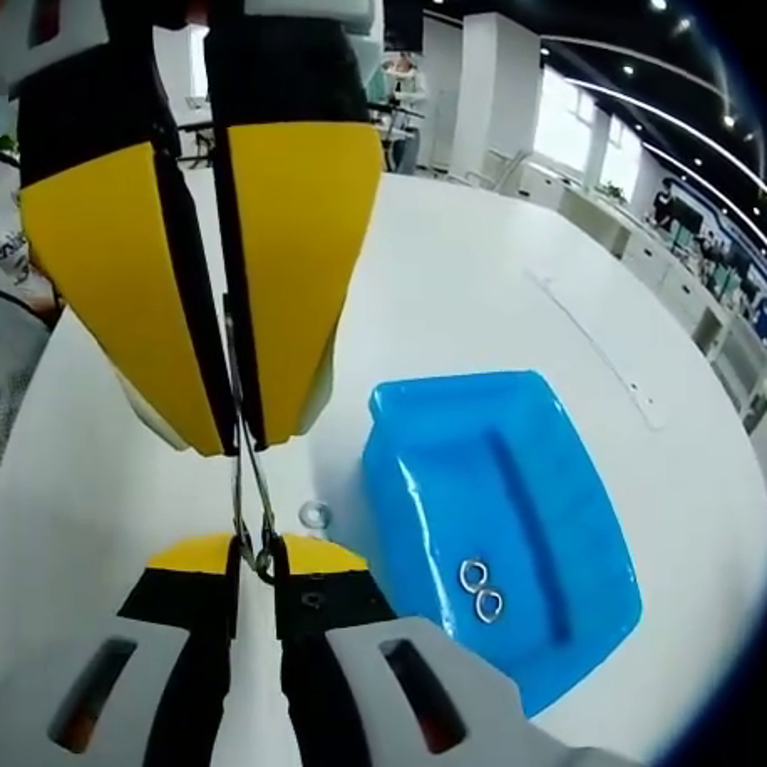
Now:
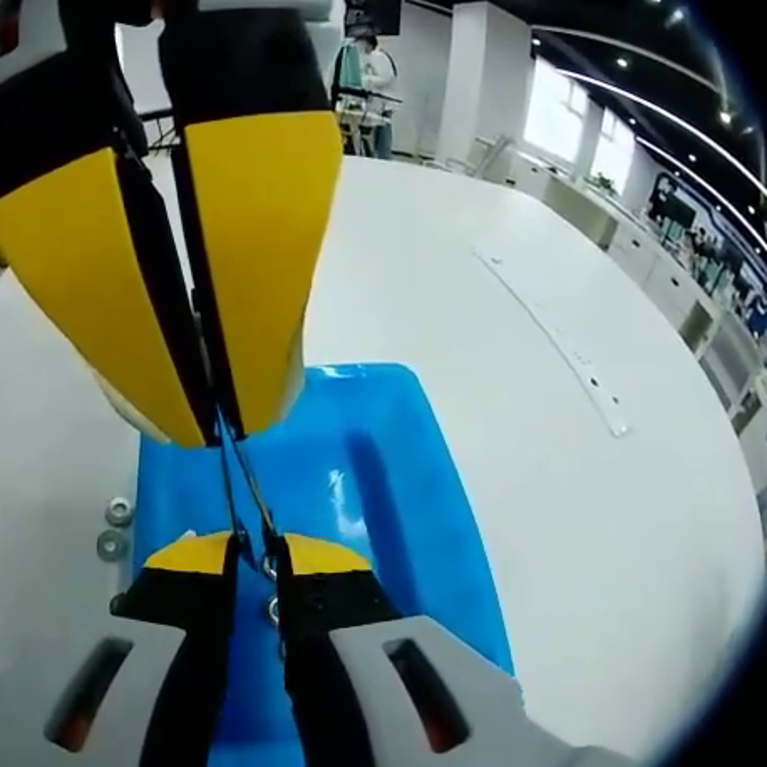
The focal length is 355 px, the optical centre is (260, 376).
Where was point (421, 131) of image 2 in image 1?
[434, 143]
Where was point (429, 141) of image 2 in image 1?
[442, 153]
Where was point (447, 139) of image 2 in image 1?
[461, 151]
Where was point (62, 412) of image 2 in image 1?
hidden
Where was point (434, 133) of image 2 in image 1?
[447, 145]
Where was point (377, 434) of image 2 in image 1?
[510, 430]
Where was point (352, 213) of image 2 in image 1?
[422, 233]
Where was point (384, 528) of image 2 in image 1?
[525, 504]
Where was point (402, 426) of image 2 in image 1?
[537, 420]
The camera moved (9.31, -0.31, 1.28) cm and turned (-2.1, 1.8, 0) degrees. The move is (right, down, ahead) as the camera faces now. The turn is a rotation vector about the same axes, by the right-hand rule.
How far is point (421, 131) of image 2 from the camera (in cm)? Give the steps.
In image 1: (434, 143)
Lens distortion: too large to triangulate
Depth by eye: about 321.2 cm
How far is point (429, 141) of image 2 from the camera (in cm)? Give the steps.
In image 1: (442, 153)
Lens distortion: too large to triangulate
Depth by eye: about 327.4 cm
